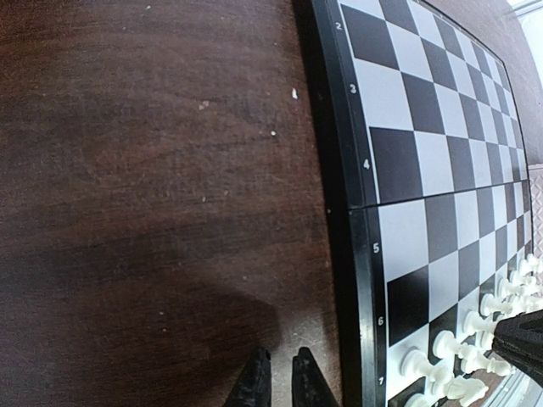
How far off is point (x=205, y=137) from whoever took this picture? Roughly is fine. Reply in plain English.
The range from the camera to point (x=205, y=137) is 94 mm.
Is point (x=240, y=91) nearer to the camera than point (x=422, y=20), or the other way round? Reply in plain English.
Measured from the camera, the closer of point (x=422, y=20) and point (x=240, y=91) is point (x=240, y=91).
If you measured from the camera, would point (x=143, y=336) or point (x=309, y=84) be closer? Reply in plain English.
Comparing how far point (x=143, y=336) and point (x=309, y=84) are from the camera, the nearer is point (x=143, y=336).
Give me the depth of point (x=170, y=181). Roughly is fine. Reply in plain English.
In this image, the depth of point (x=170, y=181) is roughly 89 mm.
